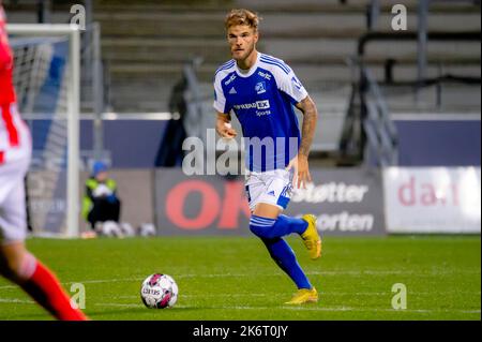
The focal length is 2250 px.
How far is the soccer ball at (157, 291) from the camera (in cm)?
1735.9
